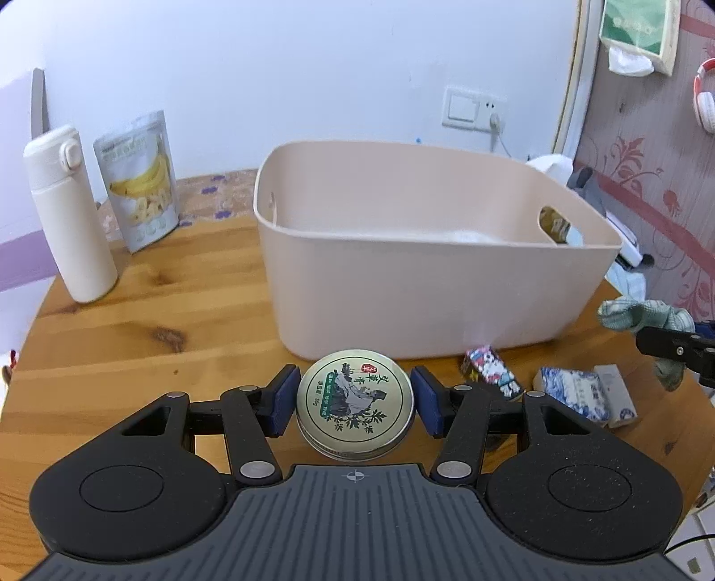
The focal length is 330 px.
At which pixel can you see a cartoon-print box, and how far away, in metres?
[489, 369], 0.228 metres

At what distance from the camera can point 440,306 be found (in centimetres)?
20.7

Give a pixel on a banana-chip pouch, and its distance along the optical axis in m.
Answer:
(140,179), 0.322 m

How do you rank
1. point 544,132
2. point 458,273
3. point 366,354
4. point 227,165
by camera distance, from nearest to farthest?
point 366,354 → point 458,273 → point 227,165 → point 544,132

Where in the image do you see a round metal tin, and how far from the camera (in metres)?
(354,403), 0.129 metres

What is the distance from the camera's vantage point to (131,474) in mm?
50

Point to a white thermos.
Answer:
(67, 215)

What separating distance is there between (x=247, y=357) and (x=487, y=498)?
0.23 m

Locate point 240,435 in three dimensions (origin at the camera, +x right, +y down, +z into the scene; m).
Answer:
(-0.028, 0.035, 0.073)

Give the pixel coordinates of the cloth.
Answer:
(644, 315)

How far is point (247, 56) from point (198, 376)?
509mm

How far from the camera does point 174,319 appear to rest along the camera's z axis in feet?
0.89

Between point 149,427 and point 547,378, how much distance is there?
0.840 feet

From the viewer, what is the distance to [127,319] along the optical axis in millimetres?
264

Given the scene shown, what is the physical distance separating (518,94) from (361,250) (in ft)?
2.46

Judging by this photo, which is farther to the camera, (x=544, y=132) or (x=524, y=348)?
(x=544, y=132)

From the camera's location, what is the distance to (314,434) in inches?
4.74

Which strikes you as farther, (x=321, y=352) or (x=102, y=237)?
(x=102, y=237)

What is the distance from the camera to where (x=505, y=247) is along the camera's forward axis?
0.577 feet

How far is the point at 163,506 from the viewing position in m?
0.04

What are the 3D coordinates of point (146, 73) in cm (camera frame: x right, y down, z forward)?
(-35.1, -36.7, 38.6)

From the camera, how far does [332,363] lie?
0.469ft

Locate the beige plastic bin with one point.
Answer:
(429, 273)
